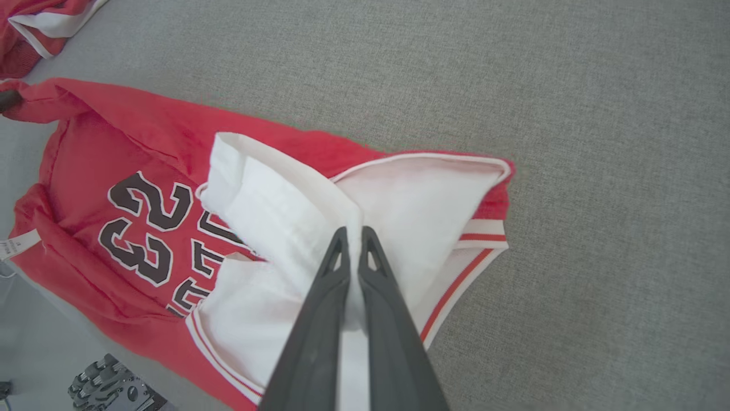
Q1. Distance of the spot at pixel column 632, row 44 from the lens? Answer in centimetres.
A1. approximately 15.9 centimeters

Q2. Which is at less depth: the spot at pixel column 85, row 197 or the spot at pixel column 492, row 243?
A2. the spot at pixel column 492, row 243

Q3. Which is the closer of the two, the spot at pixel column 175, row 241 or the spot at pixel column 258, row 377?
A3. the spot at pixel column 258, row 377

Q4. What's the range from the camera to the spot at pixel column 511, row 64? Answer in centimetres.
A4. approximately 17.1 centimeters

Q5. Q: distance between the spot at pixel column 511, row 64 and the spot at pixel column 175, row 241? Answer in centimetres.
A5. approximately 25.9 centimeters

